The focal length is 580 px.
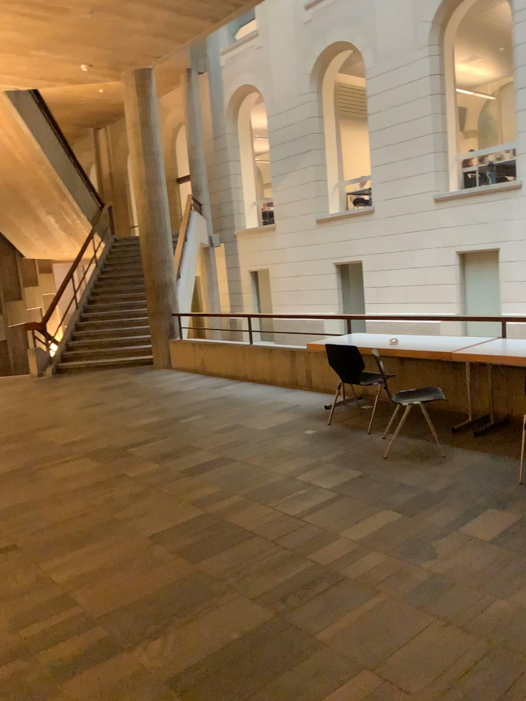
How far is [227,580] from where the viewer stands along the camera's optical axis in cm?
296

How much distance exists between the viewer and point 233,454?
16.4 ft

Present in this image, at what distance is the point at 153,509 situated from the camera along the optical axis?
3.92 meters

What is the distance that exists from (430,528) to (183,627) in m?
1.52

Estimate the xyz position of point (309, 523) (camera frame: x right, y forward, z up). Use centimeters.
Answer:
(28, 354, -106)

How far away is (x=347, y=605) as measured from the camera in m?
2.65

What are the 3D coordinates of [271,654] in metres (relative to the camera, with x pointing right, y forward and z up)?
(0.03, 2.37, -1.25)

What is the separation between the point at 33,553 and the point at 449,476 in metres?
2.76

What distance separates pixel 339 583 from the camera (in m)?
2.84

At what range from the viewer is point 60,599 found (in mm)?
2895

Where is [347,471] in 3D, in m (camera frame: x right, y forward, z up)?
(0.63, 4.36, -0.92)

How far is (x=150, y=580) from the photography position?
3.01 meters

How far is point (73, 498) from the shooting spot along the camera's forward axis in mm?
4207

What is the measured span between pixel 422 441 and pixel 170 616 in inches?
112

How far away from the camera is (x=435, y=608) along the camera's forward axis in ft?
8.46
